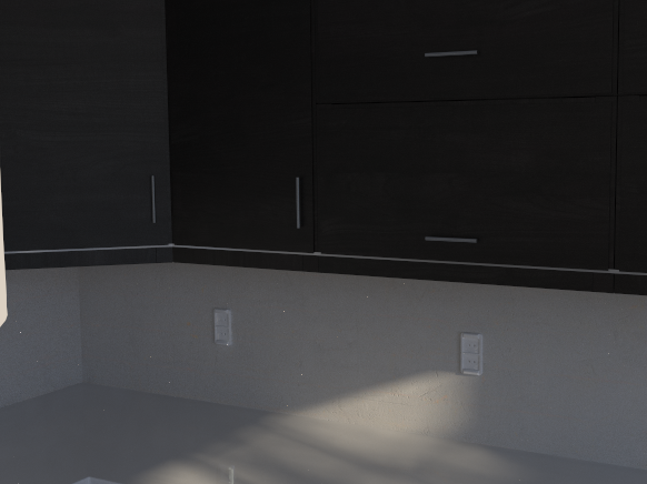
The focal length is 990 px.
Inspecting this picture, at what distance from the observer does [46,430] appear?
279cm

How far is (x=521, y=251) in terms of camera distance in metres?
2.14

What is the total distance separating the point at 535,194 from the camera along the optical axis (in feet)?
6.91

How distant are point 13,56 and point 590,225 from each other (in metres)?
1.47

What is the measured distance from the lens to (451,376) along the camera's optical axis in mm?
2619

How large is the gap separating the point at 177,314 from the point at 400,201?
1.08 metres

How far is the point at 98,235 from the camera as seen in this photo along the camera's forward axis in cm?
258

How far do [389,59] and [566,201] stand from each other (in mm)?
523

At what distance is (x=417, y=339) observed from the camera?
266cm

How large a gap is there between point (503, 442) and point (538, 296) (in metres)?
0.40

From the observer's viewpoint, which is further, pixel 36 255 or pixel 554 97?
pixel 36 255

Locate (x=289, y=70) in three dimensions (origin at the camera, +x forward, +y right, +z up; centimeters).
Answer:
(239, -8, 42)

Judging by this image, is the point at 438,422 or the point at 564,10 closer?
the point at 564,10

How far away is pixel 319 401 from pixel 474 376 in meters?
0.49

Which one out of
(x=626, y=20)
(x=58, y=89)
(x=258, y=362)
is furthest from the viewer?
(x=258, y=362)

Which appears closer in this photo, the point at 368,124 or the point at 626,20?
the point at 626,20

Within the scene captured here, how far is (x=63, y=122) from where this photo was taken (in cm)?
253

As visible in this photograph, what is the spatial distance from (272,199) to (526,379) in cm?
79

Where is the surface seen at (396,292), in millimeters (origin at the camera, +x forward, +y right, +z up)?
(2680, 198, -138)

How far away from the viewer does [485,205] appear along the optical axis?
217 cm

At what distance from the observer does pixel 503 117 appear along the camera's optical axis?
2128 mm

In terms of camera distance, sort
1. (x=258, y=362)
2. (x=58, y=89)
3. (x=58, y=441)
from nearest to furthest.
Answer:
(x=58, y=89)
(x=58, y=441)
(x=258, y=362)

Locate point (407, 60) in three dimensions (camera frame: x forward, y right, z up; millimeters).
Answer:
(2229, 190, 412)
